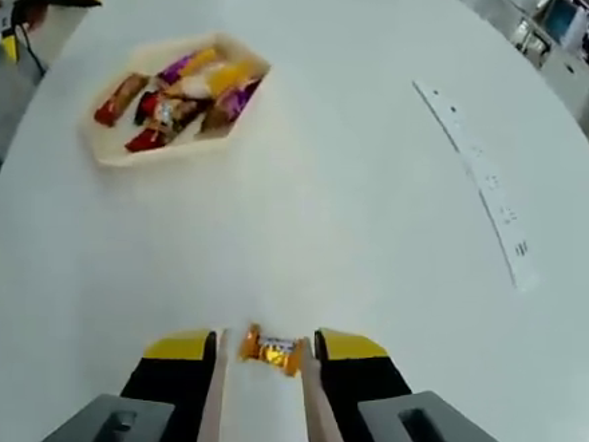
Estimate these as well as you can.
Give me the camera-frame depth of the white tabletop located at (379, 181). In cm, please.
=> About 25.5cm.
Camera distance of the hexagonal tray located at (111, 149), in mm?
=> About 234mm.
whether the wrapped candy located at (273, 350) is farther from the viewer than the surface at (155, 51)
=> No.
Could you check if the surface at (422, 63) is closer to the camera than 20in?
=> Yes.
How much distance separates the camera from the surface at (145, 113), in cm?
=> About 24.2cm.
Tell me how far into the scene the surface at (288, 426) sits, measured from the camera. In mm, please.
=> About 160mm.
